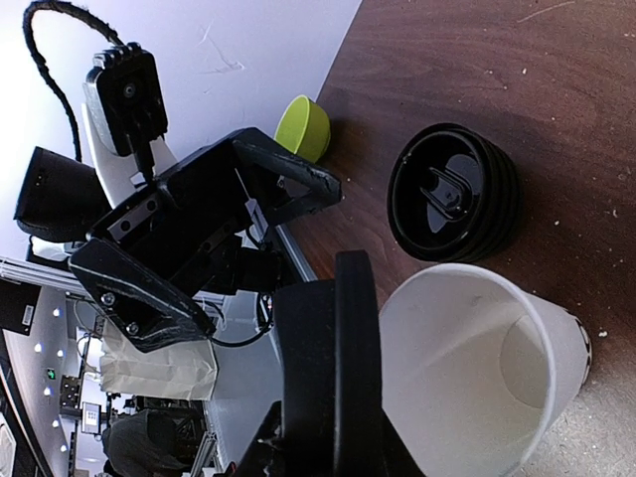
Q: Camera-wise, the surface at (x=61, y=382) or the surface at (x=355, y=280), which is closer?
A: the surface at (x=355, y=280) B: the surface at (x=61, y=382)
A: A: the surface at (x=355, y=280)
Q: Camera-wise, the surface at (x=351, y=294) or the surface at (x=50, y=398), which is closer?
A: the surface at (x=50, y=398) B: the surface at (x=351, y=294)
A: B: the surface at (x=351, y=294)
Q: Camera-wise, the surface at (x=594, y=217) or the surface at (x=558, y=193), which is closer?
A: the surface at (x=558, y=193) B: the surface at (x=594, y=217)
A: B: the surface at (x=594, y=217)
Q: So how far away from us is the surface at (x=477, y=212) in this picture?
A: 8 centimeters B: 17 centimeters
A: B: 17 centimeters
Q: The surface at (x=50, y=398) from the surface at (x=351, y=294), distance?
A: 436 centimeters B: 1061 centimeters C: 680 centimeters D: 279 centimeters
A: A: 436 centimeters
